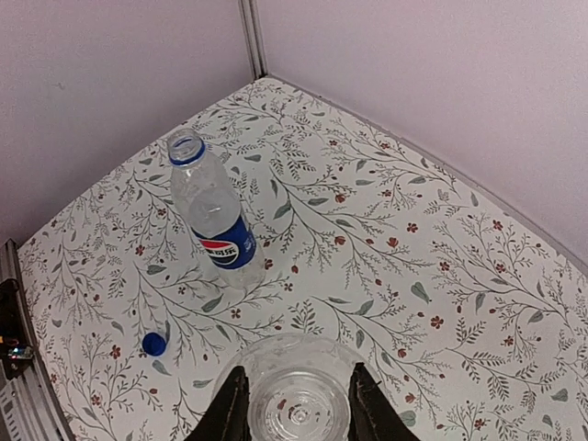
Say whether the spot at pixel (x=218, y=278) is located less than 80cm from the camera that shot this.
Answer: yes
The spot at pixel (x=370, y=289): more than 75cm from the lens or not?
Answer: no
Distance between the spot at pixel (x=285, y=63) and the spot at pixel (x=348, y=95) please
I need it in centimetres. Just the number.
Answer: 19
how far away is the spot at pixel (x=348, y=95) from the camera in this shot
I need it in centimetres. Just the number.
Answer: 60
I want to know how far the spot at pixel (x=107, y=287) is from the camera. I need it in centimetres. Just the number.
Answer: 41
